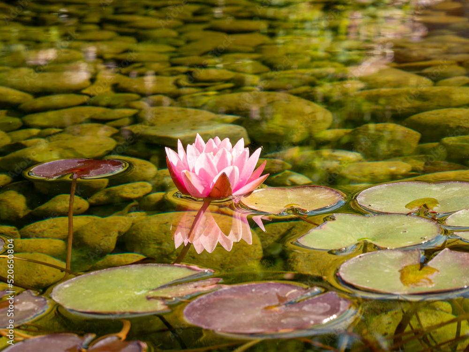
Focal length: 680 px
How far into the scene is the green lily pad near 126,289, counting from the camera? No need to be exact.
662 mm from the camera.
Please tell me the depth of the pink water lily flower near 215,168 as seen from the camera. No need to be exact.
Around 791 mm.
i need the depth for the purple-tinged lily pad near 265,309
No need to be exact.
628 mm.
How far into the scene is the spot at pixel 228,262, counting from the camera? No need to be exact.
Approximately 735 mm.
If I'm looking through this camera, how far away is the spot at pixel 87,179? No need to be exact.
Looks like 914 mm.
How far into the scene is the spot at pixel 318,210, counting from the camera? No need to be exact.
About 810 mm from the camera.
